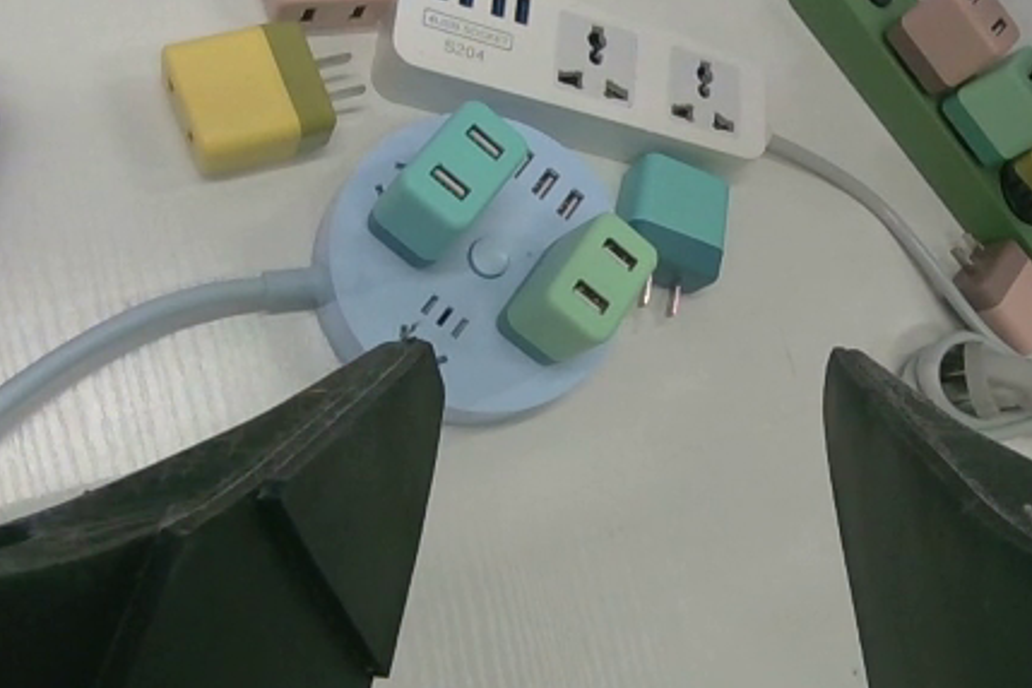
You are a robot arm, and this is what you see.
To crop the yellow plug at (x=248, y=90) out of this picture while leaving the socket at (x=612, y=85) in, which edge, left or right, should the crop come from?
Left

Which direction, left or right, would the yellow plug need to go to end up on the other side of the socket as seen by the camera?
Right

